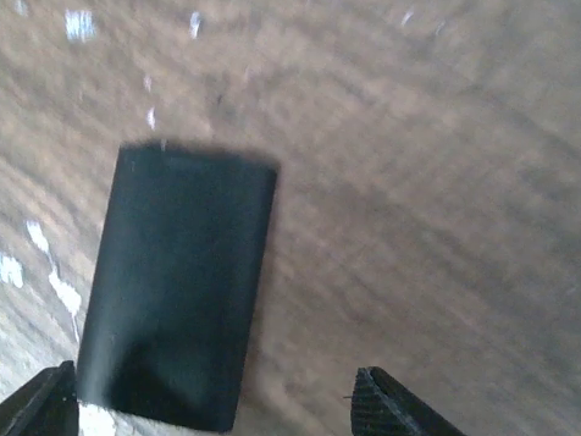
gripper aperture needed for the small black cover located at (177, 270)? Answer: Roughly 3.9cm.
